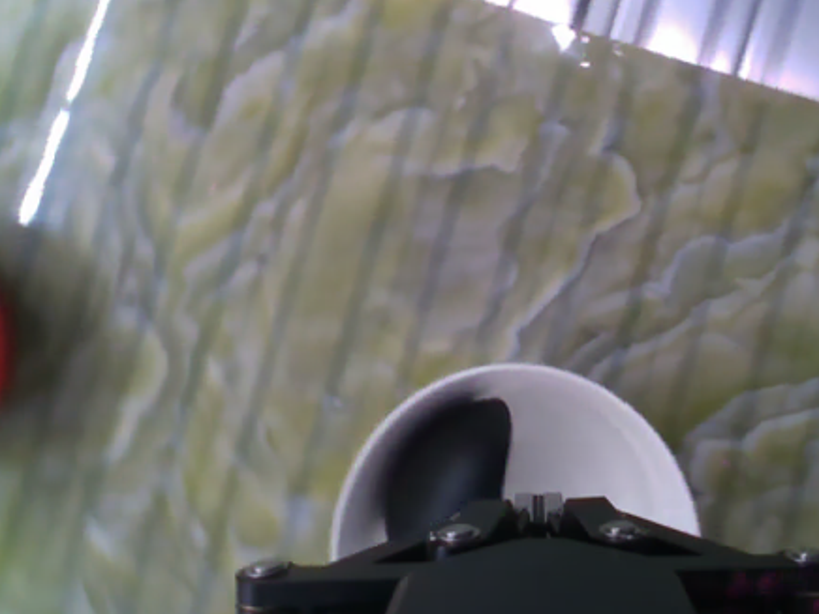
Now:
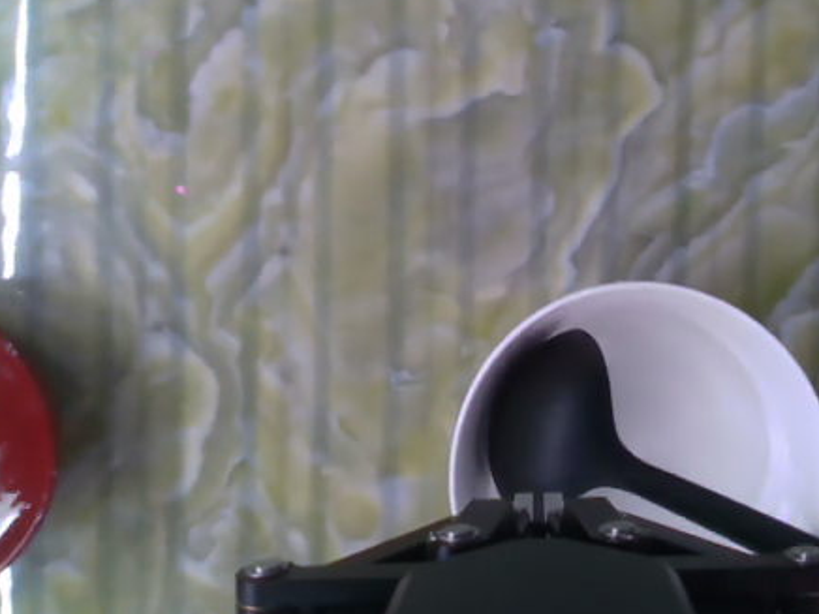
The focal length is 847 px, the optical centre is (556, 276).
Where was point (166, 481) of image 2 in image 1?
[96, 445]
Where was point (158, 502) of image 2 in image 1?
[84, 463]
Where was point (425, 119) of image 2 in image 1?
[421, 173]
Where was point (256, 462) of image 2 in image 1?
[181, 446]
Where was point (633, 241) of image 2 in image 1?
[579, 332]
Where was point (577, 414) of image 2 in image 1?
[473, 476]
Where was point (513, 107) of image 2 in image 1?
[503, 184]
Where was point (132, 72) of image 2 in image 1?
[178, 66]
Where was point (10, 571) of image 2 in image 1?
out of view
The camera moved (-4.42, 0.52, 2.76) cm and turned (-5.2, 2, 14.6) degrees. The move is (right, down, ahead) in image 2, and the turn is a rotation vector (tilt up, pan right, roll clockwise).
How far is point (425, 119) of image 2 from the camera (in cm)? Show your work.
Match in image 1: (421, 173)
Lens distortion: small
With the camera's turn undone = (421, 173) rotated by (5.2, -2, -14.6) degrees = (357, 136)
Disparity in x = 357 - 425 = -68 px
Pixels from centre = 357 - 556 = -199 px
Depth = (focal length × move right - pixels from centre × move ahead) / disparity = (847 × (-4.42) - (-199) × 2.76) / (-68) = (-3743.74 - (-549.24)) / (-68) = -3194.5 / (-68) = 47.0 cm
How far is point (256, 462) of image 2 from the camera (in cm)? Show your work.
Match in image 1: (181, 446)
Lens distortion: small
With the camera's turn undone = (181, 446) rotated by (5.2, -2, -14.6) degrees = (198, 462)
Disparity in x = 198 - 256 = -58 px
Pixels from centre = 198 - 556 = -358 px
Depth = (focal length × move right - pixels from centre × move ahead) / disparity = (847 × (-4.42) - (-358) × 2.76) / (-58) = (-3743.74 - (-988.08)) / (-58) = -2755.66 / (-58) = 47.5 cm
